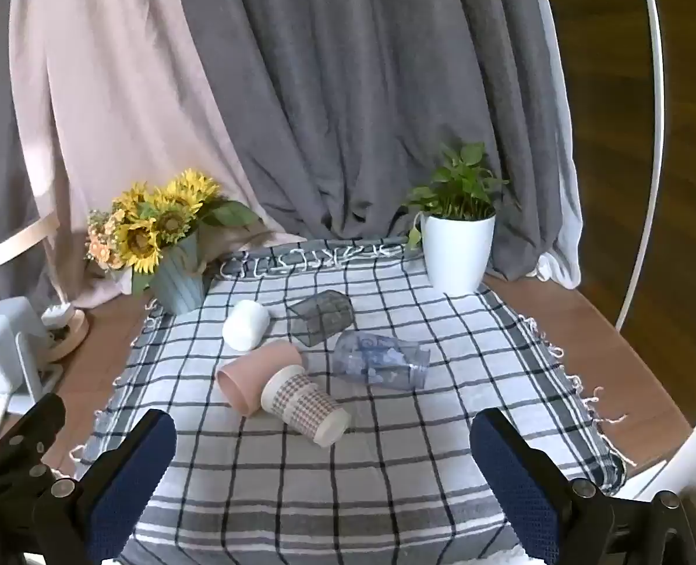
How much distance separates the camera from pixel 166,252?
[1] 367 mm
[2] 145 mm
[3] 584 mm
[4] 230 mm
[3] 584 mm
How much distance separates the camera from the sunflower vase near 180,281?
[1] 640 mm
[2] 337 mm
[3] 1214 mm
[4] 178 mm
[1] 640 mm
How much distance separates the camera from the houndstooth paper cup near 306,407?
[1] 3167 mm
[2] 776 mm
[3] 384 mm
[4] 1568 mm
[3] 384 mm
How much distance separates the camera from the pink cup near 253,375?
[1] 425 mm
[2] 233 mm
[1] 425 mm
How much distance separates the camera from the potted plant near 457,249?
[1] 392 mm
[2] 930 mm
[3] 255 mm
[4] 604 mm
[4] 604 mm
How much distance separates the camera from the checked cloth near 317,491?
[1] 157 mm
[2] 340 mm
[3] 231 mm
[2] 340 mm
